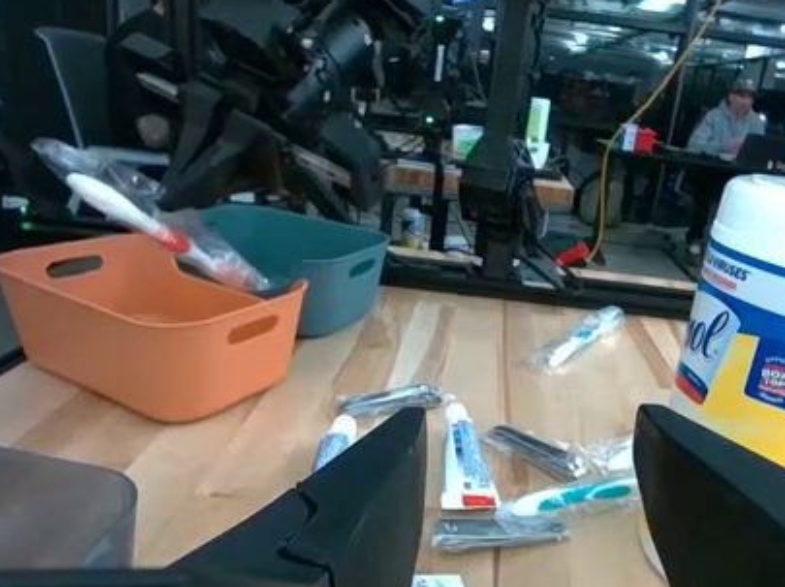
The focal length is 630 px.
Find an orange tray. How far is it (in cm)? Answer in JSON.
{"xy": [171, 343], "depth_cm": 38.9}
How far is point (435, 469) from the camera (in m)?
0.410
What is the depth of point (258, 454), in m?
0.402
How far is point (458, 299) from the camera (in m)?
0.744
